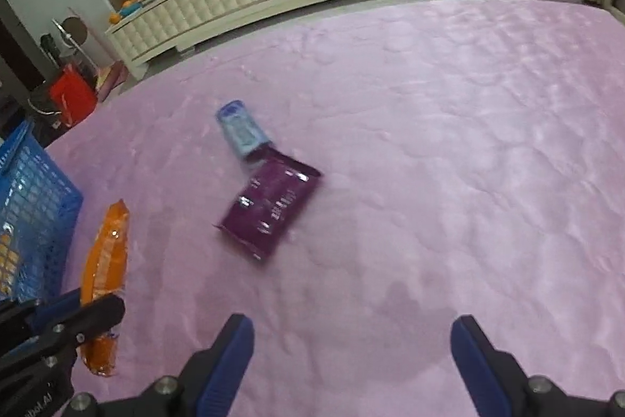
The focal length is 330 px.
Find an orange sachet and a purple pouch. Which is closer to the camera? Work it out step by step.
Orange sachet: at (108, 254), depth ≈ 15.8 cm
Purple pouch: at (280, 186), depth ≈ 22.5 cm
Compare the depths: 15.8 < 22.5
Answer: orange sachet
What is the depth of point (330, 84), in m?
0.280
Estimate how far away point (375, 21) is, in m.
0.322
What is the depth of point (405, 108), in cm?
24.8
